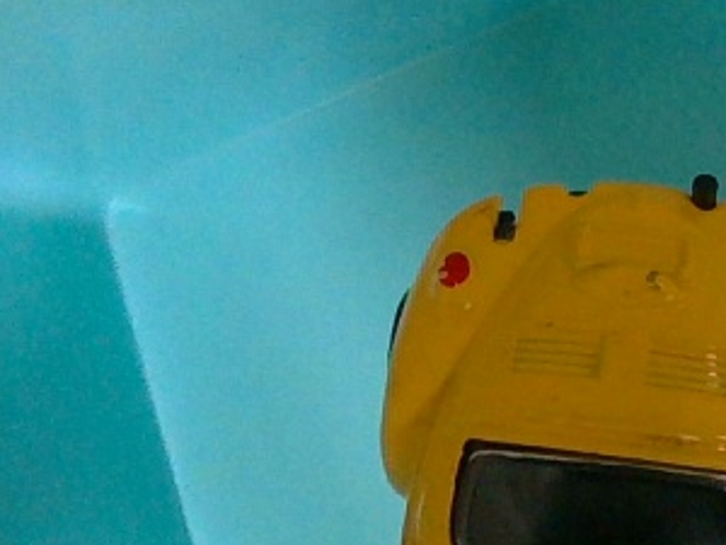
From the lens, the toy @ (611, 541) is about 7.7 centimeters away.
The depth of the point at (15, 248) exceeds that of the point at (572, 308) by 15.0 centimeters.
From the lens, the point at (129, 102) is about 22.6 centimeters away.
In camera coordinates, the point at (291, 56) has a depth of 22.3 centimeters.
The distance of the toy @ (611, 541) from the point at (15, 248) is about 19.0 centimeters.
